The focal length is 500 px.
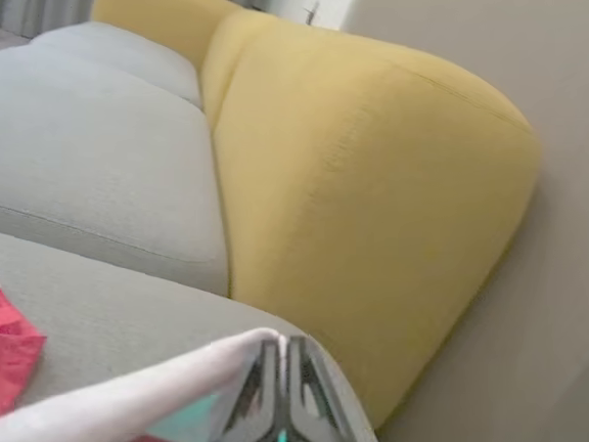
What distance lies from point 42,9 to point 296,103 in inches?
128.52

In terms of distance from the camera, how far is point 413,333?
0.711 metres

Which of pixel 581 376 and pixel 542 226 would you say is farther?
pixel 542 226

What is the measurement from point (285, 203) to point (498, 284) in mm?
326

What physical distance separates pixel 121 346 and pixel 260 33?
1.343 meters

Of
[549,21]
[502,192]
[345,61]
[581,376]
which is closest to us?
[581,376]

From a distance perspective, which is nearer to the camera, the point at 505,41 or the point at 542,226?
the point at 542,226

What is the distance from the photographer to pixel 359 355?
2.320ft

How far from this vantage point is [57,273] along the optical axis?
431mm

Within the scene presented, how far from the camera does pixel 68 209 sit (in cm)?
62.9

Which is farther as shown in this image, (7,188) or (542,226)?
(542,226)

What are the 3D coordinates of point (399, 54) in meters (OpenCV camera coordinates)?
(0.126, -0.197, 0.656)

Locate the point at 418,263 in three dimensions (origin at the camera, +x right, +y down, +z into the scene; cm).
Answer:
(16.2, 5.6, 66.6)

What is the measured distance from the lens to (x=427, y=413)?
2.431ft

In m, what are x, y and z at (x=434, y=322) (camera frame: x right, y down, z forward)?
(0.200, 0.145, 0.714)

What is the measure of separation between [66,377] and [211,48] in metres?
2.393

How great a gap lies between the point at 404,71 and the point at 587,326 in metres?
0.361

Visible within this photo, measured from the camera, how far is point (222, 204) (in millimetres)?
1016

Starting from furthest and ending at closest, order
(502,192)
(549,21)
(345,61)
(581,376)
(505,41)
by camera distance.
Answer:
(505,41)
(549,21)
(345,61)
(502,192)
(581,376)

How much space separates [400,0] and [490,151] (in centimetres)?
97.6

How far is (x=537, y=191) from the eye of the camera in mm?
722

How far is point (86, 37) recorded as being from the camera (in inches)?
74.65

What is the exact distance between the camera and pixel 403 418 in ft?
2.598
